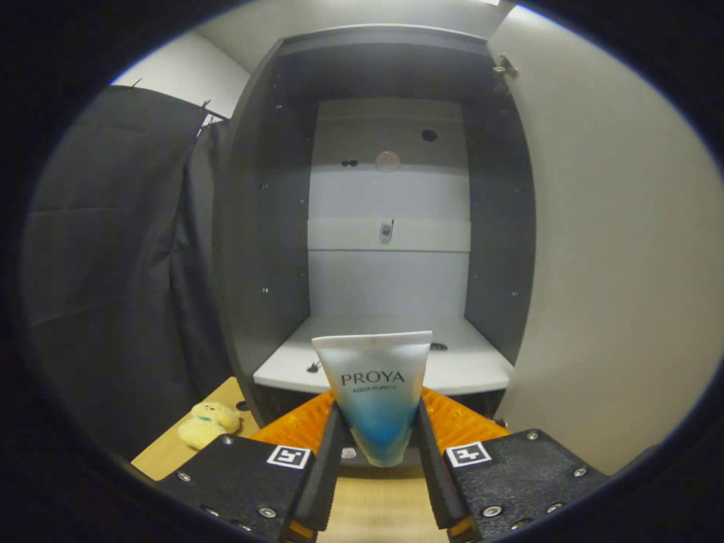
For the log: distance between the cabinet at <385, 227> and the tube at <378, 391>?

Around 42.7 cm.

How far does the spot at <279, 451> lie from the point of view of this shot?

Around 6.3 cm.

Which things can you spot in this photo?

I can see a PROYA tube, a gripper, an open cabinet, a dark curtain and a small plush toy.

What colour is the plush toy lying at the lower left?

The plush toy is pale yellow.

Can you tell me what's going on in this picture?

A gripper with black and orange parts is holding up a cosmetic tube in front of an open cabinet with dark sides and a white shelf.

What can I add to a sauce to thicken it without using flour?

A cornstarch and water slurry.

If I'm looking through this camera, how far away is the spot at <342, 328>?

Around 45.4 cm.

